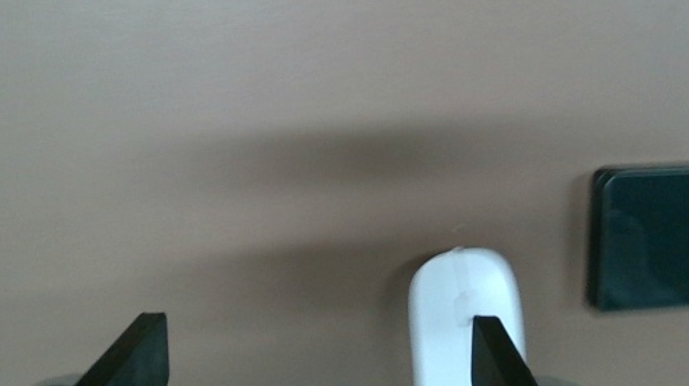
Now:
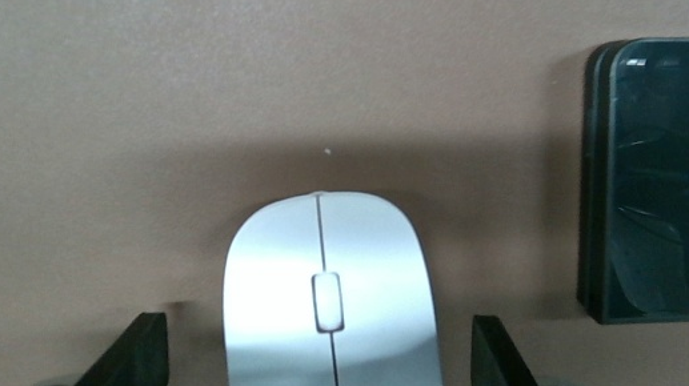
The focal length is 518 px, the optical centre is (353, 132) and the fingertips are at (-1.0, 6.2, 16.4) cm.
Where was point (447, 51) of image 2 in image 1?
[513, 173]
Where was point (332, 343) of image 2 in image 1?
[464, 333]
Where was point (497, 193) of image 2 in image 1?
[544, 242]
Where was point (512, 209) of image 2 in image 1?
[552, 250]
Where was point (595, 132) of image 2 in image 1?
[596, 214]
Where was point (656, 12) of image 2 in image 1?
[632, 150]
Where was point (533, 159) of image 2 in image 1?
[563, 224]
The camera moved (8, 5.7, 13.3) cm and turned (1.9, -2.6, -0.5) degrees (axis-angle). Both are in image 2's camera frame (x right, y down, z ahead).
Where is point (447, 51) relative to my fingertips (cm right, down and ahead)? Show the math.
In image 1: (513, 173)
Lens distortion: small
Without the rotation = (513, 173) rotated by (-1.9, 2.6, 0.5) degrees = (539, 193)
Parallax in y = 193 - 51 = 142 px
Pixels from centre = 193 - 132 = 61 px
Depth = (focal length * move down - pixels from centre * move ahead) / parallax = (518 * 5.7 - 61 * 13.3) / 142 = (2952.6 - 811.3) / 142 = 2141.3 / 142 = 15.1 cm
Right of the camera = (x - centre x) * depth / focal length = (447 - 353) * 15.1 / 518 = 2.7 cm
Down from the camera = (y - centre y) * depth / focal length = (51 - 132) * 15.1 / 518 = -2.4 cm
Offset = (right, down, depth) - fingertips = (2.7, -2.4, 15.1) - (-1.0, 6.2, 16.4) = (3.7, -8.6, -1.3) cm
Would the fingertips close on that exact spot? no
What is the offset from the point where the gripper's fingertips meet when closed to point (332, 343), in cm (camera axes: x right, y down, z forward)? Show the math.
In image 1: (464, 333)
Lens distortion: small
Without the rotation = (464, 333) rotated by (-1.9, 2.6, 0.5) degrees = (489, 356)
Parallax in x = 489 - 332 = 157 px
Pixels from centre = 489 - 353 = 136 px
Depth = (focal length * move right - pixels from centre * move ahead) / parallax = (518 * 8 - 136 * 13.3) / 157 = (4144 - 1808.8) / 157 = 2335.2 / 157 = 14.9 cm
Right of the camera = (x - centre x) * depth / focal length = (332 - 353) * 14.9 / 518 = -0.6 cm
Down from the camera = (y - centre y) * depth / focal length = (343 - 132) * 14.9 / 518 = 6.1 cm
Offset = (right, down, depth) - fingertips = (-0.6, 6.1, 14.9) - (-1.0, 6.2, 16.4) = (0.4, -0.1, -1.5) cm
Would the fingertips close on that exact spot? yes
